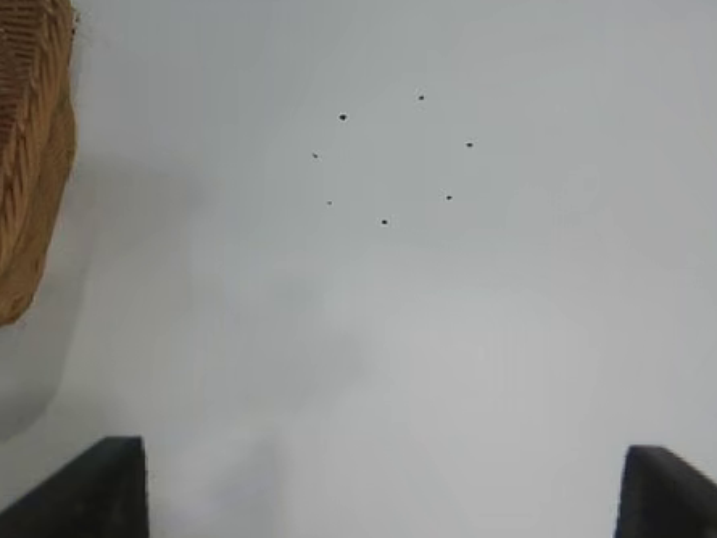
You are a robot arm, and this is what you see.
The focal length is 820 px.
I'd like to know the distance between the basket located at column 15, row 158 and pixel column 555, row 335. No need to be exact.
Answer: My estimate is 0.26 metres.
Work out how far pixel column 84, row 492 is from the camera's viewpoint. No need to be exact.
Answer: 0.10 metres or so.
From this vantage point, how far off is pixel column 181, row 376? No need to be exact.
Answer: Around 0.41 metres.
